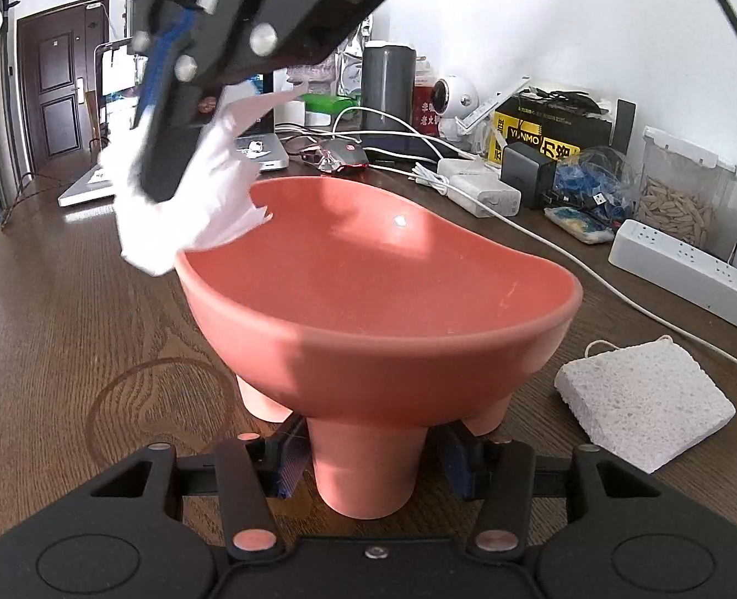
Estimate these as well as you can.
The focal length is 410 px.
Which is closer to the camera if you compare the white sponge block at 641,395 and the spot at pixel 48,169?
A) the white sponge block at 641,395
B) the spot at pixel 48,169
A
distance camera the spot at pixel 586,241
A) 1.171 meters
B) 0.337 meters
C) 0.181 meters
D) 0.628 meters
B
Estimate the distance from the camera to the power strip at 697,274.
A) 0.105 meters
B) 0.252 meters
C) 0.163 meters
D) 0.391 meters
B
